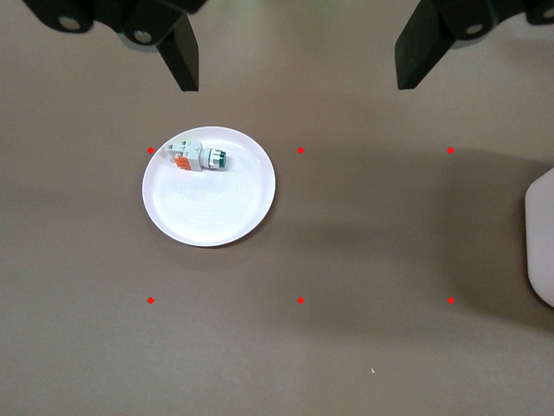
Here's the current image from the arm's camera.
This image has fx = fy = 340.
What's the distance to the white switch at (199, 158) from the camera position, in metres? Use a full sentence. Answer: The camera sees the white switch at (199, 158) at a depth of 0.467 m.
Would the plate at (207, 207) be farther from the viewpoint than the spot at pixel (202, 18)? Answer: No
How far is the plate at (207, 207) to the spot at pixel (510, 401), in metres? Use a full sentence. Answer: From the plate at (207, 207) to the spot at pixel (510, 401) it is 0.449 m.
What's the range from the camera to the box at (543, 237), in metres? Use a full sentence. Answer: From the look of it, the box at (543, 237) is 0.423 m from the camera.
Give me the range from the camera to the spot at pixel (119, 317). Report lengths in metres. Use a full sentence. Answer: The z-distance from the camera to the spot at pixel (119, 317) is 0.418 m.
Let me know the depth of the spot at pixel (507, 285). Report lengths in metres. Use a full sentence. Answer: From the viewpoint of this photo, the spot at pixel (507, 285) is 0.449 m away.
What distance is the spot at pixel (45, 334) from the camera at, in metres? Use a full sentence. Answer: The camera depth at the spot at pixel (45, 334) is 0.408 m.
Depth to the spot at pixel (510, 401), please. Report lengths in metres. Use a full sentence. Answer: Measured from the camera, the spot at pixel (510, 401) is 0.399 m away.
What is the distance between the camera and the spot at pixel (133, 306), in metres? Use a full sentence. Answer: The z-distance from the camera to the spot at pixel (133, 306) is 0.424 m.
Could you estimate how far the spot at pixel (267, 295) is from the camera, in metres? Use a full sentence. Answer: The spot at pixel (267, 295) is at a depth of 0.435 m.
